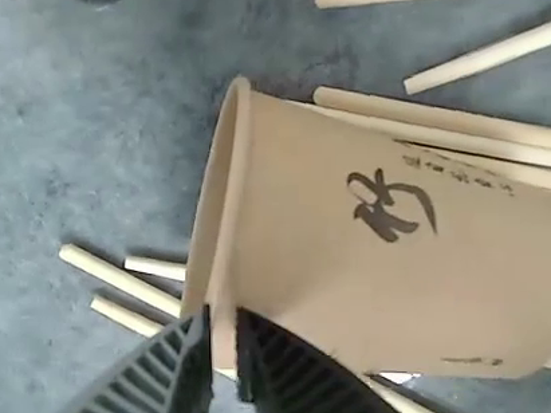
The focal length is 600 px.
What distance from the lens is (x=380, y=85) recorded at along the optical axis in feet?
0.597

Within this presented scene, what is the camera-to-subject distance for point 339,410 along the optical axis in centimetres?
9.5

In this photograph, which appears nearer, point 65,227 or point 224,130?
point 224,130

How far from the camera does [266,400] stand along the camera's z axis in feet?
0.335

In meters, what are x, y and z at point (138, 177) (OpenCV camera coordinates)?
(-0.044, -0.009, 0.192)

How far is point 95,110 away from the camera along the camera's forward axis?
0.185 meters

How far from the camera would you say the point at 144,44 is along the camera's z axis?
17.9 centimetres

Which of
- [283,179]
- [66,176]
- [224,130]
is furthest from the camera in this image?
[66,176]

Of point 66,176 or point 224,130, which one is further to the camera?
point 66,176

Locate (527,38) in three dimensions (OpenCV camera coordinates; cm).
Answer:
(7.1, -4.7, 17.4)

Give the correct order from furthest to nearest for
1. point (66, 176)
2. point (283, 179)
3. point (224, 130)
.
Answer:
point (66, 176)
point (224, 130)
point (283, 179)

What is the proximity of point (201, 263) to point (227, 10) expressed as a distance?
0.073 m

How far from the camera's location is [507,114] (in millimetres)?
184

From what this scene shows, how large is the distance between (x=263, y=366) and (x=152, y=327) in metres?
0.104

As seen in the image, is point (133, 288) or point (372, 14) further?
point (133, 288)

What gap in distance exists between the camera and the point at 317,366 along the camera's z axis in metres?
0.107

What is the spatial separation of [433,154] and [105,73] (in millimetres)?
99

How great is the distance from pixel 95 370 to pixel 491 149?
15.3cm

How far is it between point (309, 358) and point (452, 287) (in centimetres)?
6.2

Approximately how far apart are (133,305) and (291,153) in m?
0.100

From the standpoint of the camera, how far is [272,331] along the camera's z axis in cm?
11.9

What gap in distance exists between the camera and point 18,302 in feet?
0.679

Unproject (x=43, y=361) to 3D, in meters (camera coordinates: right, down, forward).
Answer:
(-0.083, 0.056, 0.214)
